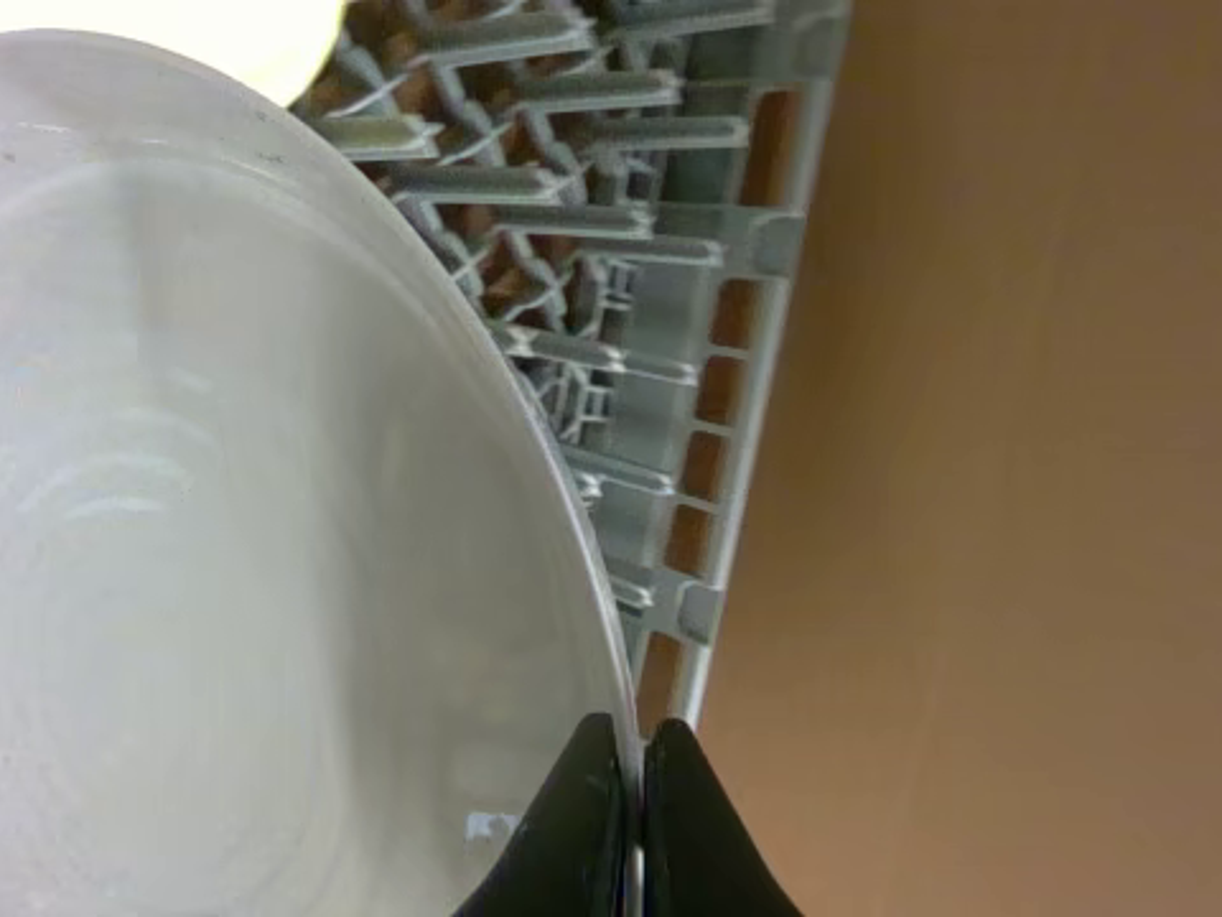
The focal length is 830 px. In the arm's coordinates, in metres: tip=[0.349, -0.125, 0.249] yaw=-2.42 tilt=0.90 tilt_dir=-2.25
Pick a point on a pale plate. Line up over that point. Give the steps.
Pale plate: pixel (215, 648)
Going straight down, the gripper lands at: (302, 592)
Gap right in the picture: about -0.012 m
Gap up in the picture: about -0.009 m
Picture right, in the arm's axes = (cos(yaw), sin(yaw)) = (cos(-2.42), sin(-2.42)) = (-0.751, -0.661)
Picture up, in the arm's axes = (-sin(yaw), cos(yaw)) = (0.661, -0.751)
Move = gap right * picture right + gap up * picture up = -0.012 * (-0.751, -0.661) + (-0.009) * (0.661, -0.751) = (0.003, 0.015) m
Goal = tip + move = (0.349, -0.125) + (0.003, 0.015) = (0.352, -0.110) m
Distance to move = sqrt(0.003^2 + 0.015^2) = 0.015 m
Already lined up (within 0.02 m)? 0.015 < 0.02, so yes
